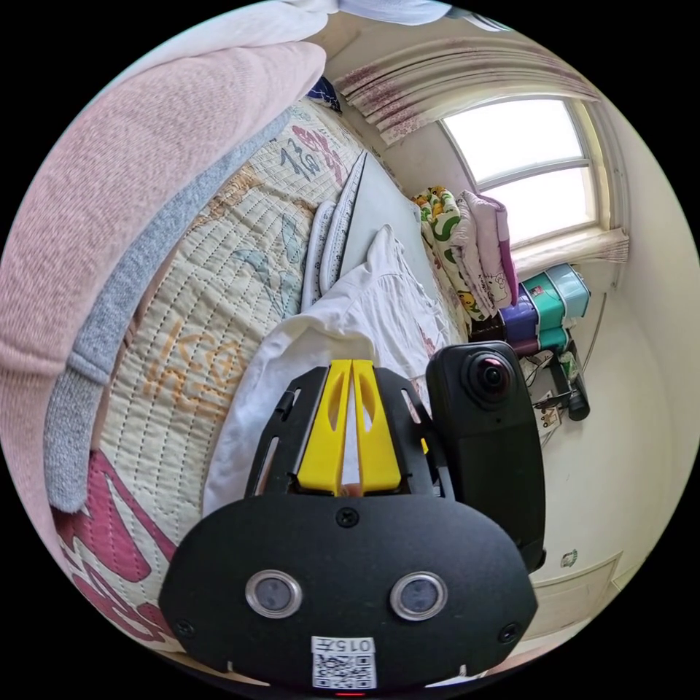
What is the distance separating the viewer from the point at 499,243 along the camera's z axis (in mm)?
884

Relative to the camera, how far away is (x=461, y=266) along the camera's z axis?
3.443ft

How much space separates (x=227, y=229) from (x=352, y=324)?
150 mm

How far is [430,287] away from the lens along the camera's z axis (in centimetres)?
62.9

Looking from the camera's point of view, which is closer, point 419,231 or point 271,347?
point 271,347

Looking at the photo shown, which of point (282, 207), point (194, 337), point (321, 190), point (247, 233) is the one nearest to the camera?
point (194, 337)

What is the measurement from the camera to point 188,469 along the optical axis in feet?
0.30

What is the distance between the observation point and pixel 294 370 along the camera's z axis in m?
0.16

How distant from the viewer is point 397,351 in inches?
10.87

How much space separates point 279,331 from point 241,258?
80 mm

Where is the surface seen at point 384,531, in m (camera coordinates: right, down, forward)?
(0.009, 0.045, 0.041)

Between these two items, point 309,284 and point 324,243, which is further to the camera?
point 324,243

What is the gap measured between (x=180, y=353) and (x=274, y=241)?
149 millimetres

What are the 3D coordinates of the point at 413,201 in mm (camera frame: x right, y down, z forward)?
(425, -1068, 1132)

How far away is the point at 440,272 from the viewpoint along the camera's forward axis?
3.590ft

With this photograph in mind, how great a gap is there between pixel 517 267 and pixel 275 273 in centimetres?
219.7

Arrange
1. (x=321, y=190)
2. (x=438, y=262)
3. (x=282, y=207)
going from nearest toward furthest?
1. (x=282, y=207)
2. (x=321, y=190)
3. (x=438, y=262)

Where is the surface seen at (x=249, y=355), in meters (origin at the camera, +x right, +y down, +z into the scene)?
(-0.076, -0.001, 0.141)

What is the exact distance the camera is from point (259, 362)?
0.432ft

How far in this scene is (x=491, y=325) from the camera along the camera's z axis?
5.069ft

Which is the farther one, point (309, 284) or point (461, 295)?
point (461, 295)

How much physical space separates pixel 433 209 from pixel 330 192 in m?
1.05

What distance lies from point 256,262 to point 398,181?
167.6 cm
